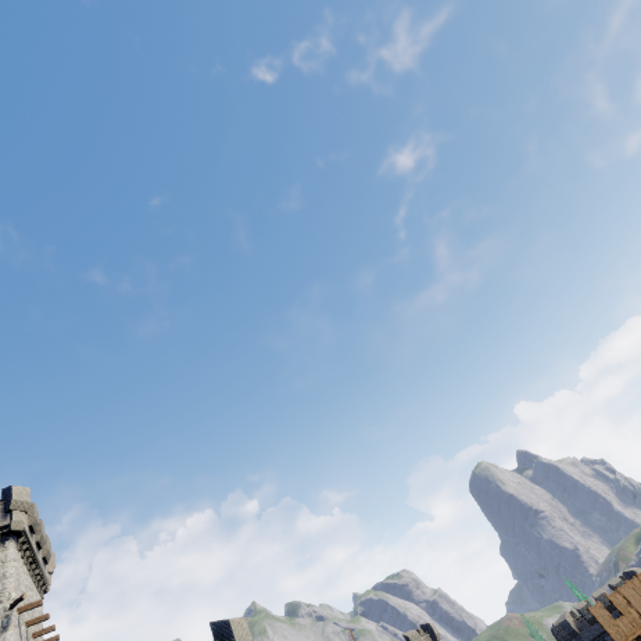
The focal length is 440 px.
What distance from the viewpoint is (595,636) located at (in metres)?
53.6

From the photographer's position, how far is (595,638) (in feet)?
176

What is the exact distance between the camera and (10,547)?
28.2 metres

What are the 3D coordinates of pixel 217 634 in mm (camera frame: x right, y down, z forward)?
(-5411, 15913, 22223)

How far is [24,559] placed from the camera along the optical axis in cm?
3025

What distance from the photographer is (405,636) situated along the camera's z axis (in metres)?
53.0

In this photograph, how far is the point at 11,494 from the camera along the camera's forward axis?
2974 cm

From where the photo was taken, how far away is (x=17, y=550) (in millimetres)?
28880

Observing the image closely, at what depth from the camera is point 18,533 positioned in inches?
1145

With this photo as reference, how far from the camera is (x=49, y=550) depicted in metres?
34.9
